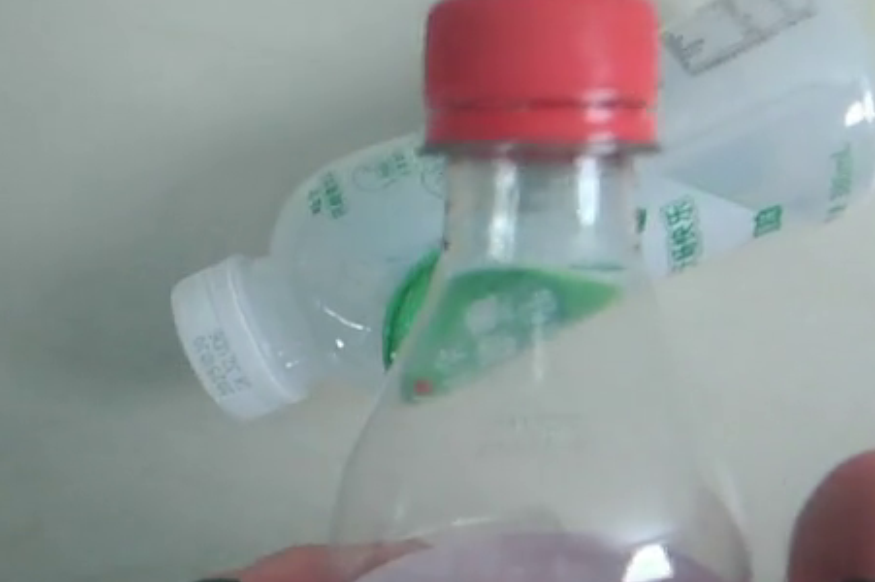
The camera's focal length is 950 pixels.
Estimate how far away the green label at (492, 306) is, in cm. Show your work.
Physical size ≈ 1.2 cm
Opposite edges: (474, 272), (518, 354)
Size in pixels = sqrt((518 - 474)^2 + (354 - 272)^2) = 93 px
Distance = focal length * physical size / size in pixels = 950 * 1.2 / 93 = 12.3 cm
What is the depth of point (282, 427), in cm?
28.6
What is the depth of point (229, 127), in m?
0.280
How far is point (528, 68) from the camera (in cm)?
10.4
